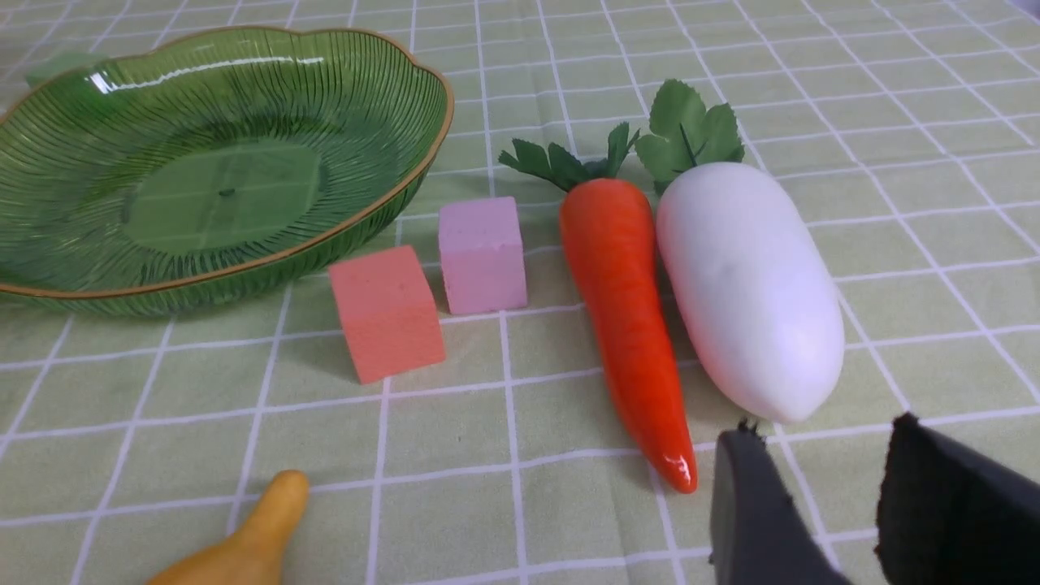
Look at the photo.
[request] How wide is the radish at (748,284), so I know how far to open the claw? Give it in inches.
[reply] 2.4
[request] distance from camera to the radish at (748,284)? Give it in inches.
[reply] 10.8
